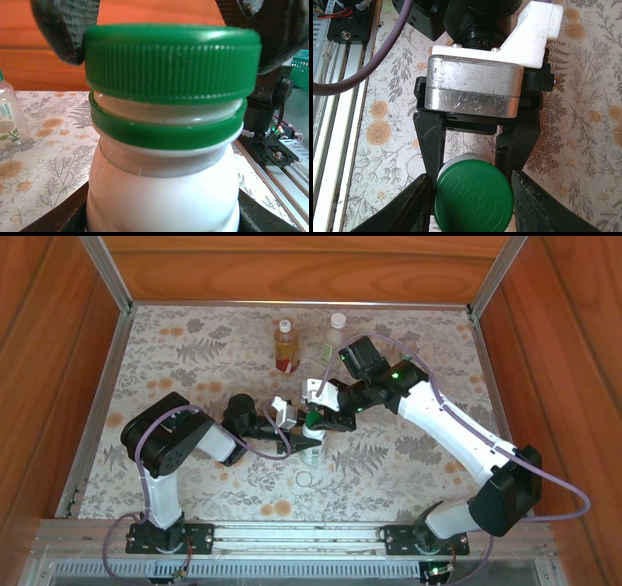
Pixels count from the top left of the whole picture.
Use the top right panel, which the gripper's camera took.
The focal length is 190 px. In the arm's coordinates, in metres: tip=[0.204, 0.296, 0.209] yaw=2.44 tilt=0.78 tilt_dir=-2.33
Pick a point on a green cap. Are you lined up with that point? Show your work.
Green cap: pixel (474, 197)
Going straight down, the gripper lands at: (472, 180)
Error right in the picture ≈ 0.001 m
Error up in the picture ≈ -0.007 m
Picture right, in the arm's axes = (cos(yaw), sin(yaw)) = (cos(2.44), sin(2.44)) = (-0.764, 0.645)
Picture up, in the arm's axes = (-sin(yaw), cos(yaw)) = (-0.645, -0.764)
Move = error right × picture right + error up × picture up = 0.001 × (-0.764, 0.645) + (-0.007) × (-0.645, -0.764) = (0.004, 0.006) m
Goal = tip + move = (0.204, 0.296) + (0.004, 0.006) = (0.208, 0.302) m
Distance to move = √(0.004² + 0.006²) = 0.007 m
Lined up (within 0.02 m)? 0.007 < 0.02, so yes
